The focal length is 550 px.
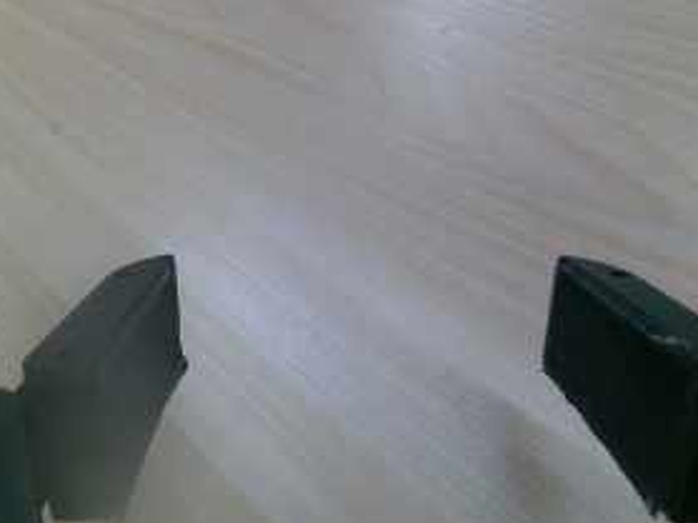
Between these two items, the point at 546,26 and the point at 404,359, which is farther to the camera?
the point at 546,26

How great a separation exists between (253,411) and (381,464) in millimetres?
36

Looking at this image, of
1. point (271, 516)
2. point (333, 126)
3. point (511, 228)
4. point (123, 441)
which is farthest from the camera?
point (333, 126)

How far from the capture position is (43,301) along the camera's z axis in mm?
170

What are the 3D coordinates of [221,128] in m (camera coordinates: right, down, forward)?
(-0.049, -0.050, 0.203)

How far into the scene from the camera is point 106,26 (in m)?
0.252

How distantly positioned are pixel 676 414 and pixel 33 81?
26.6cm

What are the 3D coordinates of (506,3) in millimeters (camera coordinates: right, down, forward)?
(63, -104, 222)

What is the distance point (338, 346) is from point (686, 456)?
0.092m

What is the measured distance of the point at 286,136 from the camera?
19.7cm

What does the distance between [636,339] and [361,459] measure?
77mm

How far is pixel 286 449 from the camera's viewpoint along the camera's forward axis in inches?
5.41

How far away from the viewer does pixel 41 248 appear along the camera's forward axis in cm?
18.1

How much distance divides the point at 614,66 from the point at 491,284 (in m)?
0.100

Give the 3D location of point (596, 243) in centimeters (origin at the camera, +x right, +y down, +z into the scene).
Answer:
(7.0, -0.5, 15.9)

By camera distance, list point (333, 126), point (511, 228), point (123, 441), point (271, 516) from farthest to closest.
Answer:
point (333, 126), point (511, 228), point (271, 516), point (123, 441)

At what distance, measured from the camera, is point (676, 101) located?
184 mm

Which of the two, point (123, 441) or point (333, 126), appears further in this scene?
point (333, 126)

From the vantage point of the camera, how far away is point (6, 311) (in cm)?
16.9

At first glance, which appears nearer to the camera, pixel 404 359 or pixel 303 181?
pixel 404 359

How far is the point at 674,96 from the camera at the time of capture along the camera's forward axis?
185mm

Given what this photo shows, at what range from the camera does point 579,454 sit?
130 millimetres
